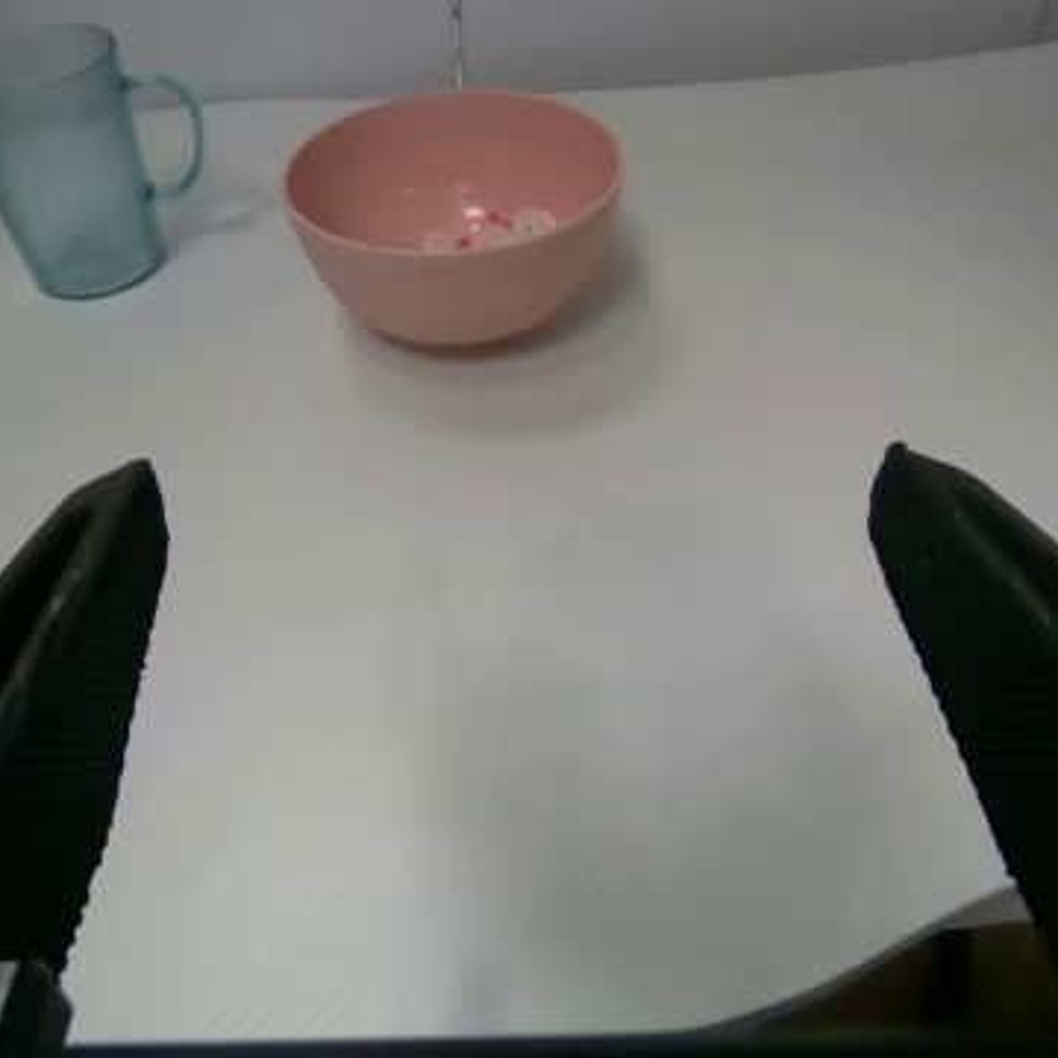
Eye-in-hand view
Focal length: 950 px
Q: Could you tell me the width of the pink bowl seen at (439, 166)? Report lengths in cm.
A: 14 cm.
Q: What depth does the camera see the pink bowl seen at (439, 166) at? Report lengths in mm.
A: 468 mm.
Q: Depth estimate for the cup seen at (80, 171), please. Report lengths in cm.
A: 44 cm.
